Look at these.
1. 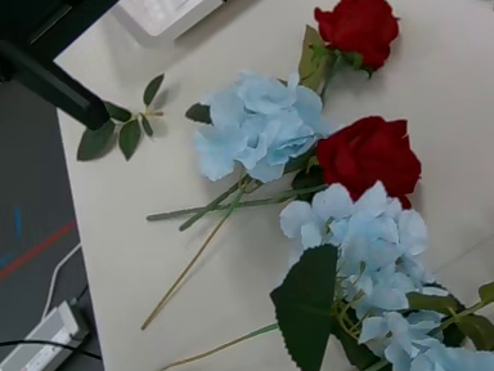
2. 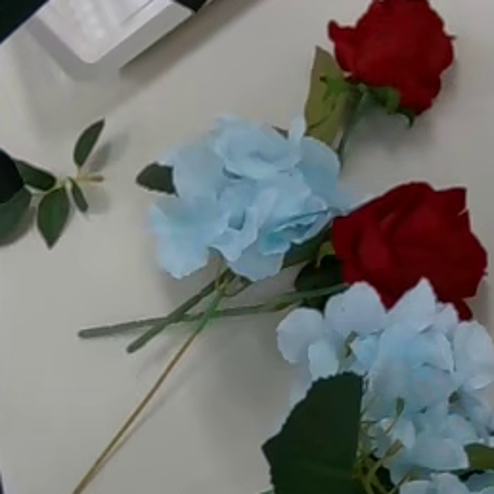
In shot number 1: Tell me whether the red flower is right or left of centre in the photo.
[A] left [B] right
[B]
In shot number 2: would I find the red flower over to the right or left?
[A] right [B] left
[A]
